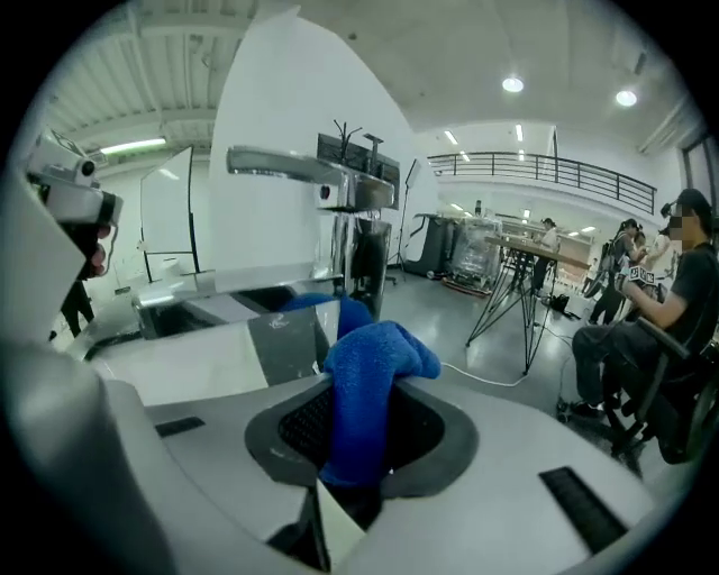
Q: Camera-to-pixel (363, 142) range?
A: approximately 1.72 metres
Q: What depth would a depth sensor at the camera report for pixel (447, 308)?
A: approximately 1.71 metres
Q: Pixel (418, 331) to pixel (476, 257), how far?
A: approximately 1.55 metres
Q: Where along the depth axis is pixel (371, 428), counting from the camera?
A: approximately 0.09 metres
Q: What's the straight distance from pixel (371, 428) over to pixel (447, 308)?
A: approximately 1.85 metres
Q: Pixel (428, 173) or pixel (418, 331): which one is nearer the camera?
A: pixel (418, 331)
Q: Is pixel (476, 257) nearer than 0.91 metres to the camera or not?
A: no
